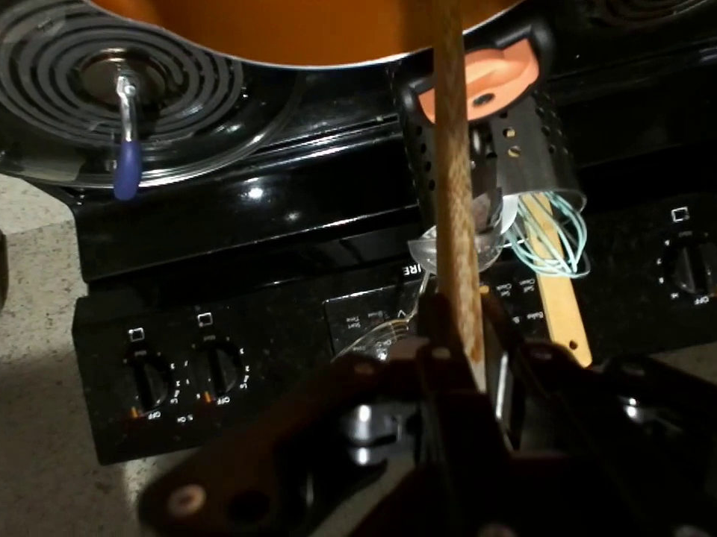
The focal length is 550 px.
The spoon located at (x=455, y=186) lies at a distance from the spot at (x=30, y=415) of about seventy-one centimetres.
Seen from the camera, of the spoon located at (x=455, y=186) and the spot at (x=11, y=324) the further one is the spot at (x=11, y=324).
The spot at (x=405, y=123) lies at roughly forty-three centimetres from the camera.
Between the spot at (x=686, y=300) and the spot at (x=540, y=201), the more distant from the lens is the spot at (x=686, y=300).
